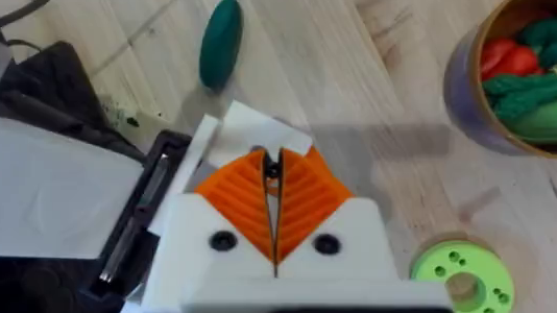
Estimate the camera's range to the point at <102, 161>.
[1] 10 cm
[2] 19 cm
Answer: 2
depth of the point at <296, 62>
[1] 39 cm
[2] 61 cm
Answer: 1
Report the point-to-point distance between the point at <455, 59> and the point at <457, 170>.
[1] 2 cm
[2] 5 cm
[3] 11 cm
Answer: 3
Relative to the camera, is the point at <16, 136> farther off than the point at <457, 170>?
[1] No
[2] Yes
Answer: 1
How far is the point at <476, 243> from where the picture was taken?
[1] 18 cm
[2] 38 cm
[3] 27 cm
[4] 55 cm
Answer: 2
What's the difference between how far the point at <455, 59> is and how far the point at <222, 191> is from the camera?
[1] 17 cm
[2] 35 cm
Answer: 1
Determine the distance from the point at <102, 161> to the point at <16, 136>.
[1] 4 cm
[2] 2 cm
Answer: 1
